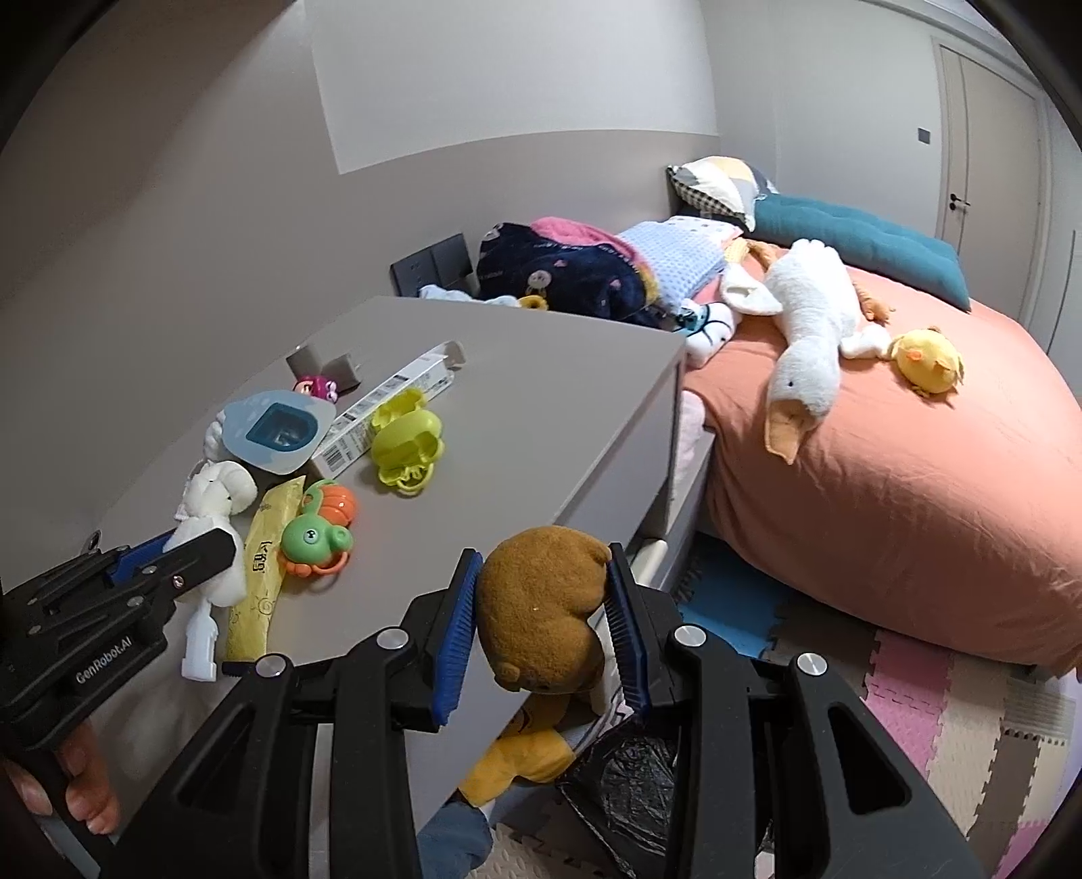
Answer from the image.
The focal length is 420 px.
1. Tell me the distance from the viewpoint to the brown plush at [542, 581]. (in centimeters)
~9.7 cm
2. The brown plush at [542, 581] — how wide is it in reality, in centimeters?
~2.9 cm
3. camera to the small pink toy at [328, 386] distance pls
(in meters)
~0.345 m
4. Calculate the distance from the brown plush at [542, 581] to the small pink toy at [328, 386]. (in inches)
~13.0 in
